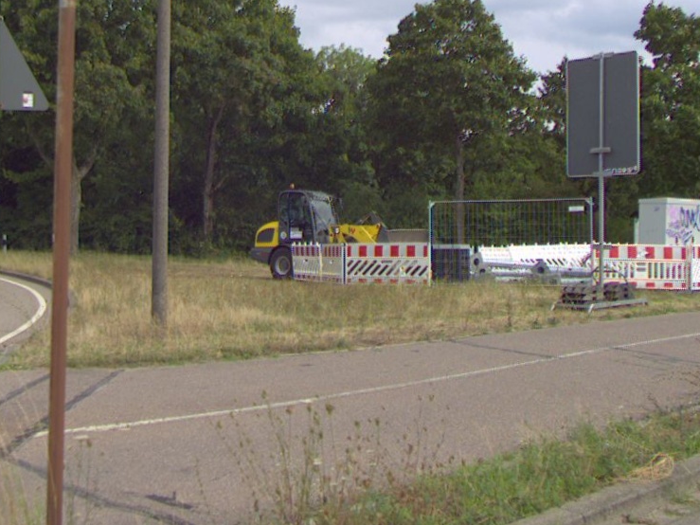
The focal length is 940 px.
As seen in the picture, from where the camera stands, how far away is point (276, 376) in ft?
28.9

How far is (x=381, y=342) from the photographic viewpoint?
1112 centimetres

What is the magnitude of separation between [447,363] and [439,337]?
1845mm

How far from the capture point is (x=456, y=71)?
40.9 m

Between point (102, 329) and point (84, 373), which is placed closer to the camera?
point (84, 373)

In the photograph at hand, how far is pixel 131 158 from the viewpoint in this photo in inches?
2062

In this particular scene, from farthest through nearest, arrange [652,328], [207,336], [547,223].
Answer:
[547,223] > [652,328] > [207,336]

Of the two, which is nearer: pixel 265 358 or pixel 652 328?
pixel 265 358

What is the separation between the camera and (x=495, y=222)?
44809mm

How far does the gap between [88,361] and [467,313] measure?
6.89 meters

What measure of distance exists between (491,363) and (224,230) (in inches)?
1426

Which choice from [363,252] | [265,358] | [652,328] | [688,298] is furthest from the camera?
[363,252]

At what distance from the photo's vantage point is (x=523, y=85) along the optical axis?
44.1 metres

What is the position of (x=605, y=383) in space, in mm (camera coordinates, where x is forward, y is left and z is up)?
(9004, -2232, -1032)

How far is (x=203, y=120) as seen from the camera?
150 feet

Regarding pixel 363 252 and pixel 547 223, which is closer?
pixel 363 252

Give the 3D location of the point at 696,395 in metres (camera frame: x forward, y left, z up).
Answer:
(8.20, -2.72, -1.02)

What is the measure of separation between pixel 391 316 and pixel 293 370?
172 inches

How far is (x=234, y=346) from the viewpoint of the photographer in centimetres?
1023

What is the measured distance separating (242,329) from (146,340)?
1421 millimetres

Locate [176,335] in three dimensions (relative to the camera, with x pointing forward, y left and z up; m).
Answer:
(10.60, 1.98, -0.81)

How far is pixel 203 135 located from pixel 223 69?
14.0 m

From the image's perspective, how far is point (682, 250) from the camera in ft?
71.7
